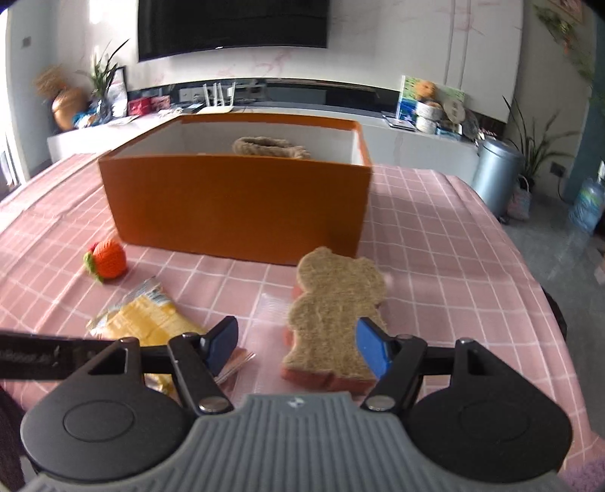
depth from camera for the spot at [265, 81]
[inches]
57.4 in
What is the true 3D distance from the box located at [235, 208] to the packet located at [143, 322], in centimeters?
13.4 cm
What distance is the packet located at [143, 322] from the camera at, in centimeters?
19.9 cm
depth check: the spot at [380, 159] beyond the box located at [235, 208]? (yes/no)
Yes
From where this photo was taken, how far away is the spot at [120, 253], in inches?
10.3 in
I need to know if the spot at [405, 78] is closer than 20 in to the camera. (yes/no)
No
